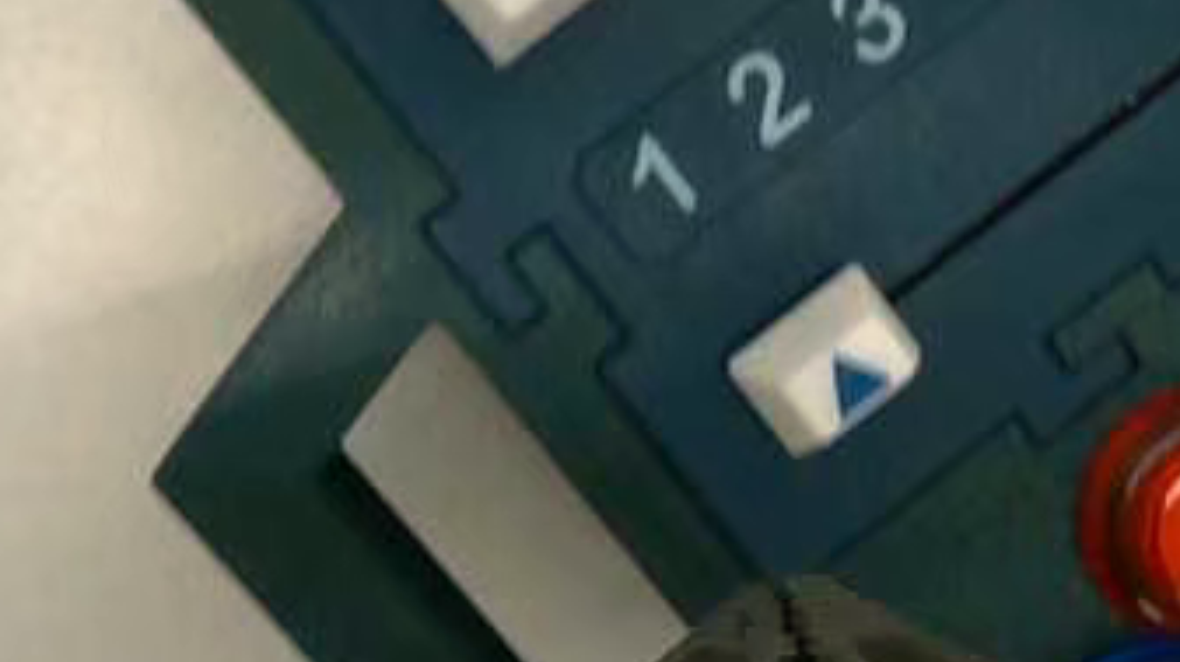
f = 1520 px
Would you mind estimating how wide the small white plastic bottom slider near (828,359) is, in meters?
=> 0.019
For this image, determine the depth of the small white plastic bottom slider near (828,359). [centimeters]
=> 16.6
